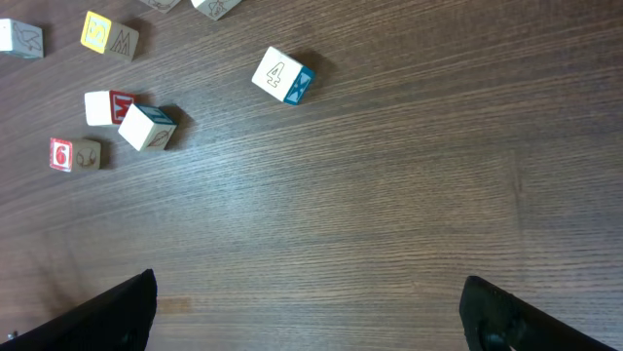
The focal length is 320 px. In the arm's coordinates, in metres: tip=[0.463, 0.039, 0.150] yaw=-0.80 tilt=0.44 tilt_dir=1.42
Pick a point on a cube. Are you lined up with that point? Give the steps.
Cube: at (20, 34)
Going straight down, the gripper lands at: (365, 203)
Offset right in the image ~ -0.347 m
Offset up in the image ~ 0.154 m
Image right, in the arm's axes = (cos(yaw), sin(yaw)) = (cos(-0.80), sin(-0.80)) = (0.697, -0.717)
Image up, in the arm's axes = (-sin(yaw), cos(yaw)) = (0.717, 0.697)
Move = offset right * image right + offset up * image up = -0.347 * (0.697, -0.717) + 0.154 * (0.717, 0.697) = (-0.131, 0.356) m
New position = tip + move = (0.463, 0.039) + (-0.131, 0.356) = (0.332, 0.395) m
Distance to move = sqrt((-0.131)**2 + 0.356**2) = 0.379 m
Lined up (within 0.02 m)? 0.379 >= 0.02, so no
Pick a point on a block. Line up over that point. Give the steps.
Block: at (282, 77)
Going straight down, the gripper lands at: (365, 203)
Offset right in the image ~ -0.059 m
Offset up in the image ~ 0.093 m
Image right, in the arm's axes = (cos(yaw), sin(yaw)) = (cos(-0.80), sin(-0.80)) = (0.697, -0.717)
Image up, in the arm's axes = (-sin(yaw), cos(yaw)) = (0.717, 0.697)
Move = offset right * image right + offset up * image up = -0.059 * (0.697, -0.717) + 0.093 * (0.717, 0.697) = (0.026, 0.107) m
New position = tip + move = (0.463, 0.039) + (0.026, 0.107) = (0.489, 0.146) m
Distance to move = sqrt(0.026**2 + 0.107**2) = 0.110 m
Already lined up (within 0.02 m)? 0.110 >= 0.02, so no
